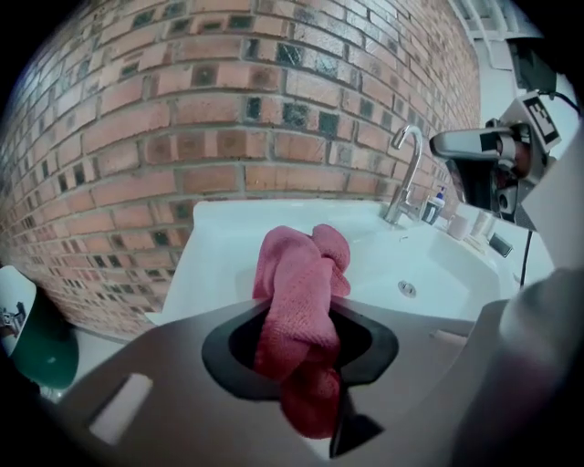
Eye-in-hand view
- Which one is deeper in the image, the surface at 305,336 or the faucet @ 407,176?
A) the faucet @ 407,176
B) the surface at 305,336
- A)
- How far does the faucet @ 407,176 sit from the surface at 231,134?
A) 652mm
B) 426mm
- B)
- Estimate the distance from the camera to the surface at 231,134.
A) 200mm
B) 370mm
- A)
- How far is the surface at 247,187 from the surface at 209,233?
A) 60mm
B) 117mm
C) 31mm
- B)
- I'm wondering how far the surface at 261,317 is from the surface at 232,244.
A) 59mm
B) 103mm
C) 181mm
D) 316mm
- C)
